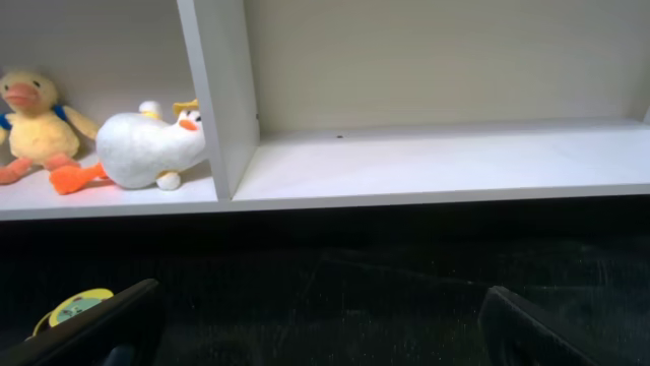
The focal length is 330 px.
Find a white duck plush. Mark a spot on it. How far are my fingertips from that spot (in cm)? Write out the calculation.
Where the fingertips would meet: pixel (324, 288), depth ≈ 9.9 cm
White duck plush: pixel (149, 148), depth ≈ 31.7 cm
Forward = object depth − fingertip depth = 31.7 − 9.9 = 21.8 cm
Right of the fingertips ≈ -16.6 cm
Down from the fingertips ≈ -6.6 cm
Straight-line distance = √(forward² + right² + down²) = √(21.8² + (-16.6)² + (-6.6)²) = 28.2 cm
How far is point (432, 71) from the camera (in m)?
0.430
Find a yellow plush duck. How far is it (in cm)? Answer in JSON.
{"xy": [44, 140], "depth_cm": 38.2}
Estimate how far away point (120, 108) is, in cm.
42.9
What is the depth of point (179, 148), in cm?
31.9
